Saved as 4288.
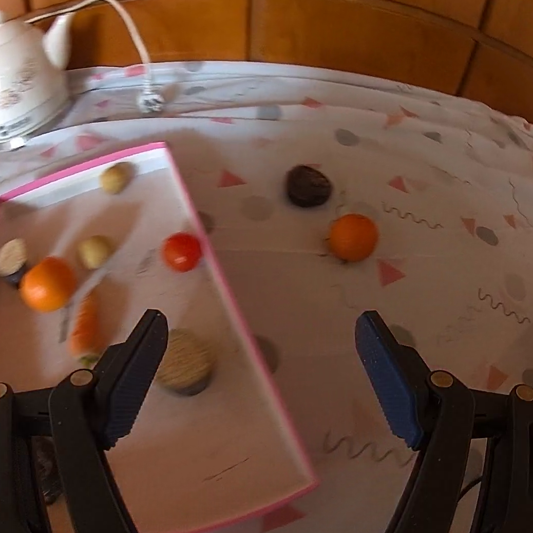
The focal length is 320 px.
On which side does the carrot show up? left
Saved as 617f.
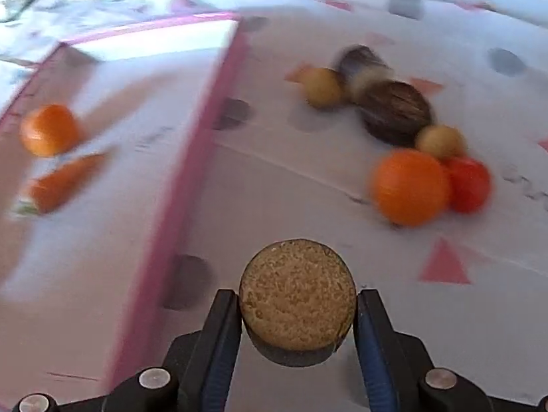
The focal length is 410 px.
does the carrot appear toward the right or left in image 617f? left
